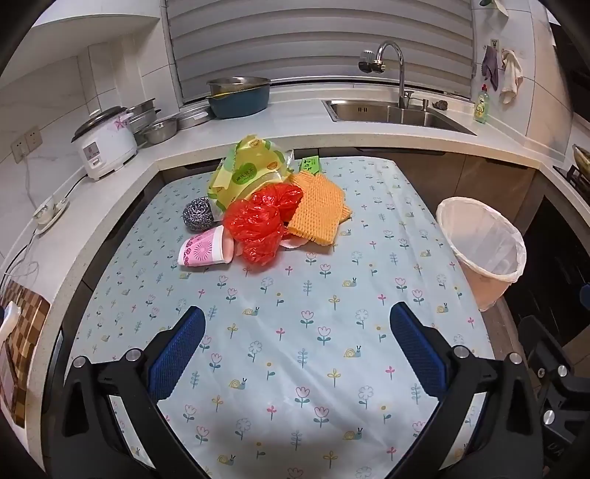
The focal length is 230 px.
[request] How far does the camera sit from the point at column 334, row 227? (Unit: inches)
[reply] roughly 13.0 inches
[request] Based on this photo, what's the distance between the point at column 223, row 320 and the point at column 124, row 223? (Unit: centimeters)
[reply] roughly 40.7 centimeters
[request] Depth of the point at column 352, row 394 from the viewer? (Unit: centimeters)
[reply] roughly 19.3 centimeters
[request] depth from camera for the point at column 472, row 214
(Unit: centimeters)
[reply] roughly 45.1 centimeters
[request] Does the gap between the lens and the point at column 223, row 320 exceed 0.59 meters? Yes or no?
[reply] no
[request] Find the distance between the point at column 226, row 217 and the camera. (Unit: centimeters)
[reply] roughly 30.4 centimeters
